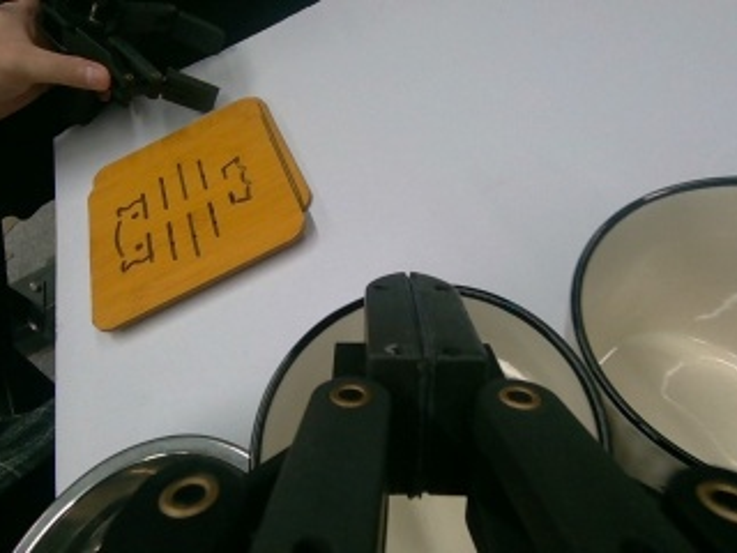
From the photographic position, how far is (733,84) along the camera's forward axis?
28.1cm

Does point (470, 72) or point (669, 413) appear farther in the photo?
point (470, 72)

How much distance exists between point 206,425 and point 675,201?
0.720 ft

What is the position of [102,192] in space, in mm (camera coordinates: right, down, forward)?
(-199, -63, 367)

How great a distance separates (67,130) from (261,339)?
1.092 feet

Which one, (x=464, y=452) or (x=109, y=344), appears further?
(x=109, y=344)

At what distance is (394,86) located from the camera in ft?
1.181

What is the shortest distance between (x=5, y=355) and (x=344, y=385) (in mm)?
541

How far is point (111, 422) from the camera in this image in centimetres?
26.3

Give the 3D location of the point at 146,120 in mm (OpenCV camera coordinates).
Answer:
(-191, -134, 425)

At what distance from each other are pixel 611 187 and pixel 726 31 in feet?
0.470

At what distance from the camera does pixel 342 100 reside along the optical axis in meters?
0.367

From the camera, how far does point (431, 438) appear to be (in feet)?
0.253

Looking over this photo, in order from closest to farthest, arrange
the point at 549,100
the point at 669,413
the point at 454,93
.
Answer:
the point at 669,413, the point at 549,100, the point at 454,93

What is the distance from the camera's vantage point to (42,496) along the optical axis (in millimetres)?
309

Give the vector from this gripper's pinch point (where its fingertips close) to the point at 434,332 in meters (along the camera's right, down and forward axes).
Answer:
(0.005, 0.003, -0.028)

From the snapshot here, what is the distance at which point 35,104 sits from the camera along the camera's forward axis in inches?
17.22

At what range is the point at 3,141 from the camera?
0.439 meters

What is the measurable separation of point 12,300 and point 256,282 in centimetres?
136.5

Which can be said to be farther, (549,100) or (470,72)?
(470,72)

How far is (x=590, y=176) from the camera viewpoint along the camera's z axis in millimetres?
271

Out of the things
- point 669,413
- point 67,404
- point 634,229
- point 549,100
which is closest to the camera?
point 634,229

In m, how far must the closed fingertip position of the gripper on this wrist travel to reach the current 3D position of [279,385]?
0.050

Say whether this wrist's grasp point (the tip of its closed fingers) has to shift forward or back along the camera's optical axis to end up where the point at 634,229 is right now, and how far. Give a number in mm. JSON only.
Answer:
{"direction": "forward", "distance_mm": 34}

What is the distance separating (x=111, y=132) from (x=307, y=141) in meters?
0.199

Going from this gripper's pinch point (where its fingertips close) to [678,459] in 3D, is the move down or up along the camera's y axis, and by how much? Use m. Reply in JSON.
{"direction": "down", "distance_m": 0.029}

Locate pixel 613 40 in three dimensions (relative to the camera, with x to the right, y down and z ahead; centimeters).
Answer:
(15.9, -15.3, 32.7)
